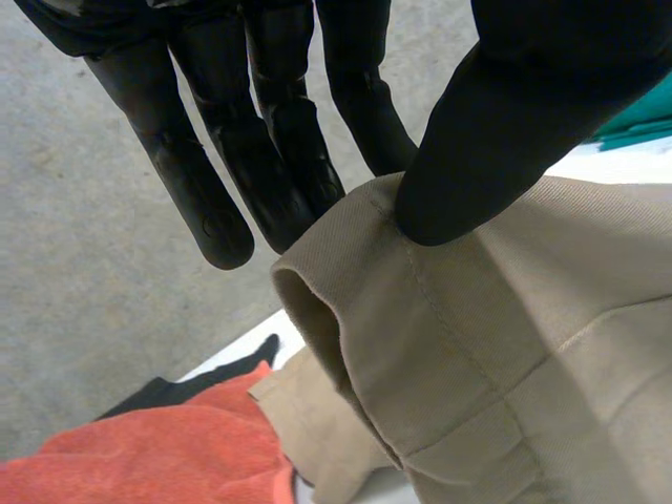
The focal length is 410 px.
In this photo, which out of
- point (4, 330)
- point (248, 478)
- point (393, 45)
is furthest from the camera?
point (393, 45)

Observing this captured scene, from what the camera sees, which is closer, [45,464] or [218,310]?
[45,464]

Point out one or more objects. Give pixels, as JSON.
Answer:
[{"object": "leg hem", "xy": [347, 315]}]

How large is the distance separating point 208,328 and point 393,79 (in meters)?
0.587

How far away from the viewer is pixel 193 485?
36.7cm

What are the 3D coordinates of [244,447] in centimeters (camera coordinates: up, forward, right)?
(-18.2, 38.7, -8.8)

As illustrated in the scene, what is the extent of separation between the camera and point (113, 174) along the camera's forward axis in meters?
0.649

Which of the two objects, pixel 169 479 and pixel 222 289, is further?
pixel 222 289

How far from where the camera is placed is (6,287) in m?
0.614

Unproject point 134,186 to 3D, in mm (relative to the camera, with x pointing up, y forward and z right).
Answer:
(112, 662, -326)

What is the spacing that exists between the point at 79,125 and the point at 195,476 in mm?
543

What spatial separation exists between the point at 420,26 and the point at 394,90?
142 mm

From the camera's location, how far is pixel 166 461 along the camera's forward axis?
1.320 ft

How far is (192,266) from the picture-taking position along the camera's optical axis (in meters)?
0.705

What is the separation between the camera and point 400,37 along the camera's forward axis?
0.802 meters

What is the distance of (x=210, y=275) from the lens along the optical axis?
2.354 ft

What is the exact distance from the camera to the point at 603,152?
0.617m

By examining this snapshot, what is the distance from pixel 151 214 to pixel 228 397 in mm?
353
